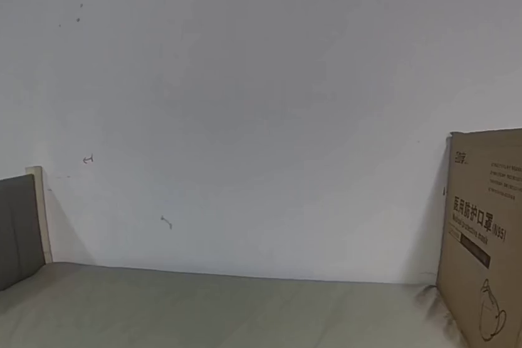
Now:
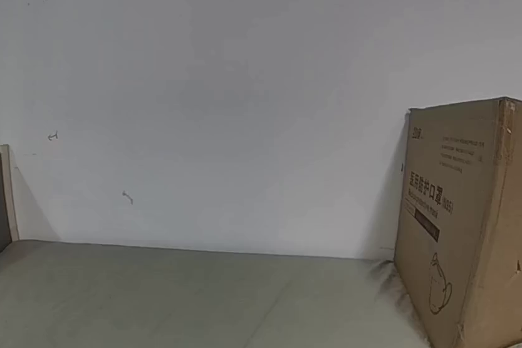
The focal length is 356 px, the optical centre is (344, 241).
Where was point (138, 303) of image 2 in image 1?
[183, 331]
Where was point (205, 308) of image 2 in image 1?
[253, 337]
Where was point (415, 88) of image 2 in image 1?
[450, 112]
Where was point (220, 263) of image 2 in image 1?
[263, 289]
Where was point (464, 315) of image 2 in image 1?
[520, 343]
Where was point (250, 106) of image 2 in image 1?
[291, 132]
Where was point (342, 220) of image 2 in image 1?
[385, 245]
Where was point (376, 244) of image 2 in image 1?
[419, 269]
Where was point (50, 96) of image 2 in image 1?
[85, 119]
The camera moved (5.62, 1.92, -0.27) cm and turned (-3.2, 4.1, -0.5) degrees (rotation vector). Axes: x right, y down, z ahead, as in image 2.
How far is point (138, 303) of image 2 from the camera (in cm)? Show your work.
Same point in image 1: (183, 331)
Lens distortion: too large to triangulate
Depth by eye: about 74.6 cm
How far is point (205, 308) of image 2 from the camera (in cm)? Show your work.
Same point in image 1: (253, 337)
Lens distortion: too large to triangulate
Depth by eye: about 77.2 cm
